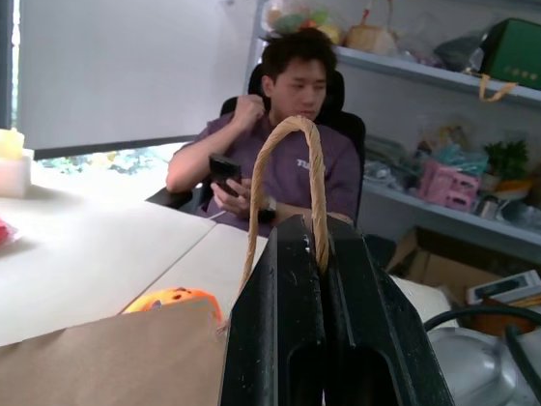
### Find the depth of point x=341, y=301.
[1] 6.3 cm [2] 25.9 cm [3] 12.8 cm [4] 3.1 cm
1

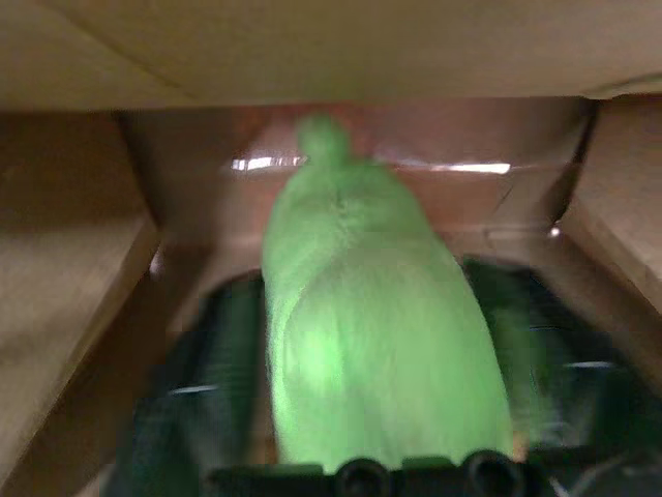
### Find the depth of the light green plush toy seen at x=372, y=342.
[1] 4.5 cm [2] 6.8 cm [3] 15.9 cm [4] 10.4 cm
2

